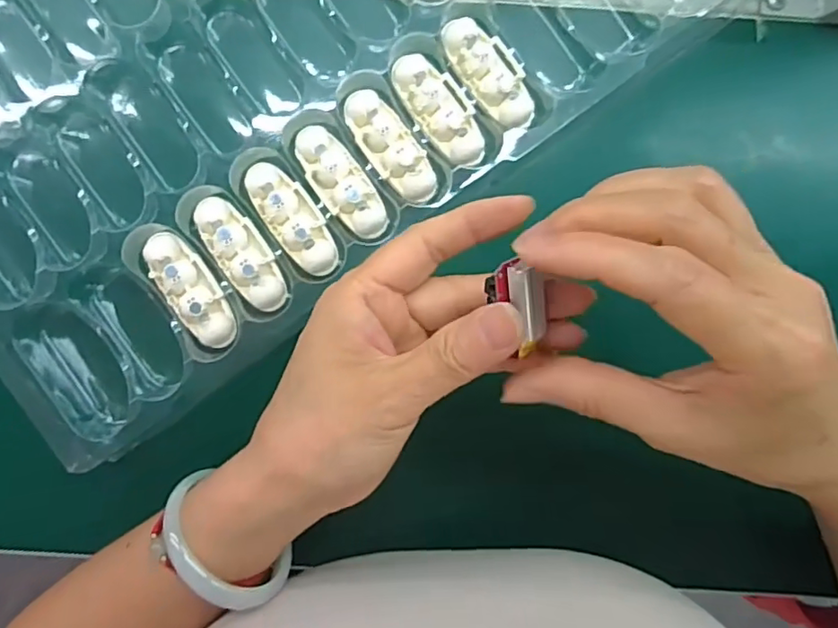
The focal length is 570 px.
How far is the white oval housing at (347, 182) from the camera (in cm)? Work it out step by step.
Edge pixels: (301, 129), (380, 237)
True size ≈ 6.7 cm
Size in pixels = √((380 - 301)² + (237 - 129)²) = 134 px
Distance from the camera = focal length · true size / size in pixels = 570 · 6.7 / 134 = 28.5 cm
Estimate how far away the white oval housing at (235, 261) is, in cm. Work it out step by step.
Edge pixels: (202, 198), (279, 309)
True size ≈ 6.7 cm
Size in pixels = √((279 - 202)² + (309 - 198)²) = 135 px
Distance from the camera = focal length · true size / size in pixels = 570 · 6.7 / 135 = 28.3 cm
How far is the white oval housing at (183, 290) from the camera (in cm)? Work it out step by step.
Edge pixels: (153, 233), (228, 348)
True size ≈ 6.8 cm
Size in pixels = √((228 - 153)² + (348 - 233)²) = 137 px
Distance from the camera = focal length · true size / size in pixels = 570 · 6.8 / 137 = 28.3 cm
